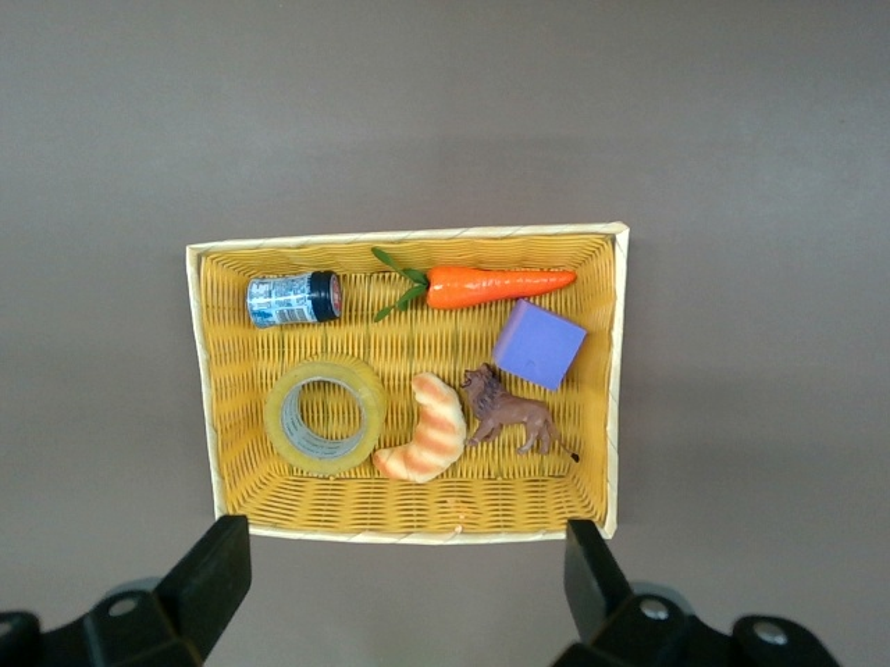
Operator: Holding the tape at (320, 455) still, which way must the gripper be shifted, right or left as the camera sees it, to end up at the tape at (320, 455)?
Robot: left
Operator: To extend this photo's scene beyond the tape at (320, 455), continuing away from the gripper, should I add canvas on the right or left edge?
Robot: left
